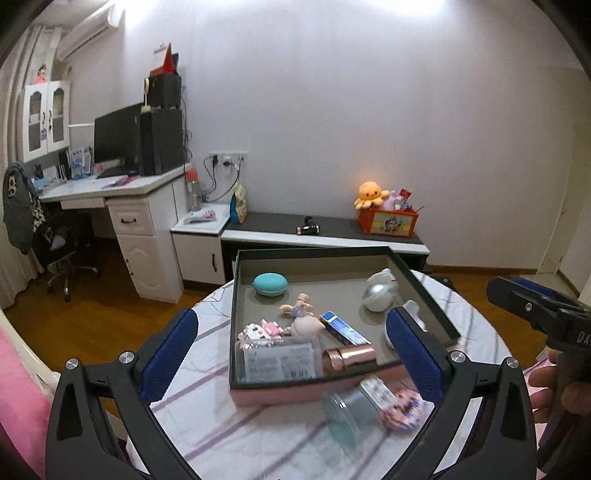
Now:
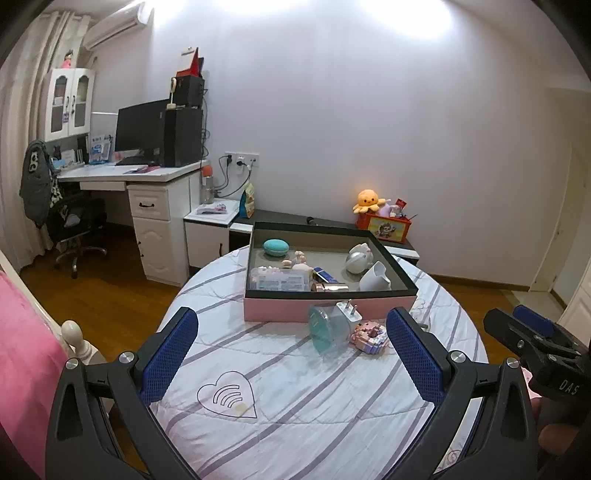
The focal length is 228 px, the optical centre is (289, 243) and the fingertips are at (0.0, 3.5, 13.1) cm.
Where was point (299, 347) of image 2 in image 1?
[312, 440]
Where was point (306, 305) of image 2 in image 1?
[318, 390]
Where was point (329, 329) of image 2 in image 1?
[352, 426]
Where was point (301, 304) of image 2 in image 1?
[311, 389]
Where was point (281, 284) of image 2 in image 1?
[280, 362]
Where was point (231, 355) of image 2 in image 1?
[224, 459]
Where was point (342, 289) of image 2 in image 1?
[366, 354]
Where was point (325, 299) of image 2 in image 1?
[344, 379]
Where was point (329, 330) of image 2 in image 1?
[352, 427]
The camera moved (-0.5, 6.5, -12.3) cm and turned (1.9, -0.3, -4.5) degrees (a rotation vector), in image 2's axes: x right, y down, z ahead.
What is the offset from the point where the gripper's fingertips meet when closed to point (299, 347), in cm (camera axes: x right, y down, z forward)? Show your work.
Match in image 1: (312, 440)
Lens distortion: too large to triangulate
Depth by eye: about 27.8 cm
Right of the camera: about 1.3 cm
Down from the camera: about 13.8 cm
Offset = (right, down, depth) - fingertips = (1.3, 13.8, 27.8) - (0.0, 3.5, 13.1) = (1.3, 10.3, 14.7) cm
If I closed now, would that point be between the fingertips? no
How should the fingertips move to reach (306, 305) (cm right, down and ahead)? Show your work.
Match in image 1: (318, 390)
Lens distortion: too large to triangulate
Depth by eye: about 30.6 cm
Right of the camera: about 2.3 cm
Down from the camera: about 8.7 cm
Offset = (right, down, depth) - fingertips = (2.3, 8.7, 30.6) - (0.0, 3.5, 13.1) = (2.3, 5.2, 17.5) cm
If I closed now, would that point be between the fingertips? no
